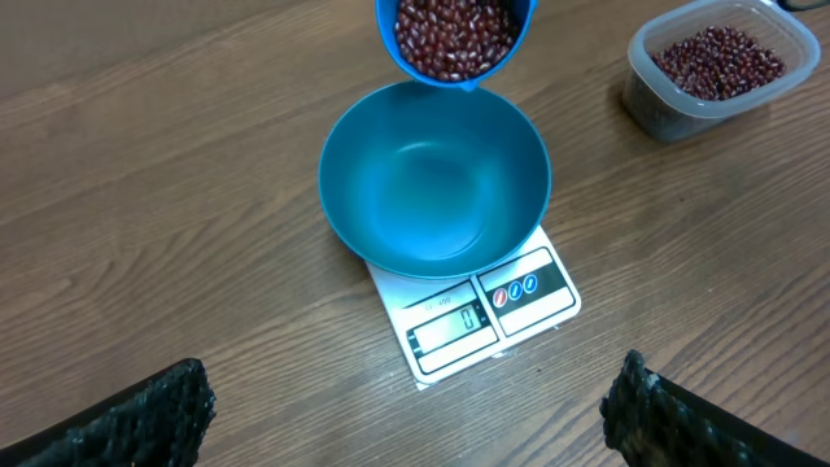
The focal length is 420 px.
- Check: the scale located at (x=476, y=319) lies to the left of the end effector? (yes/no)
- no
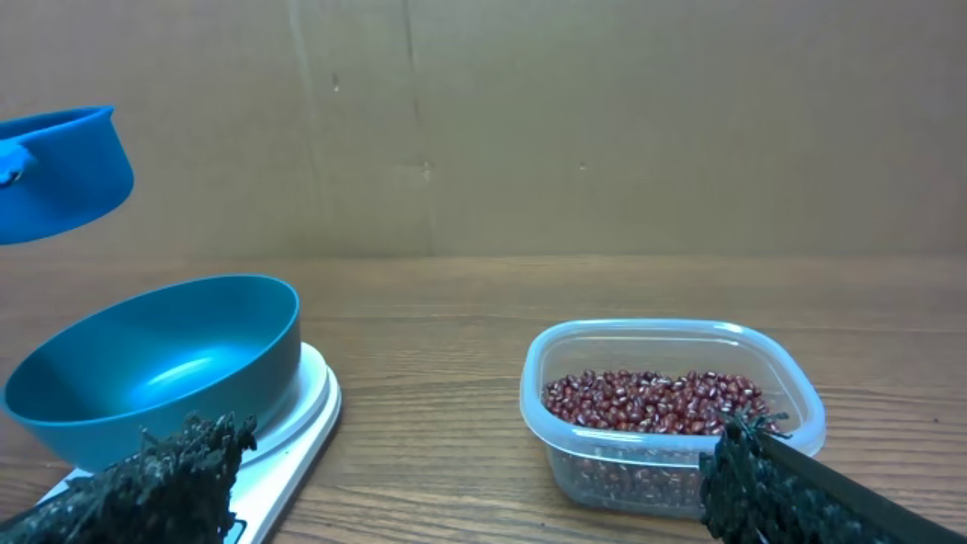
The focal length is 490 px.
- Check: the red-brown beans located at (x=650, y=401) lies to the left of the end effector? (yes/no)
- no
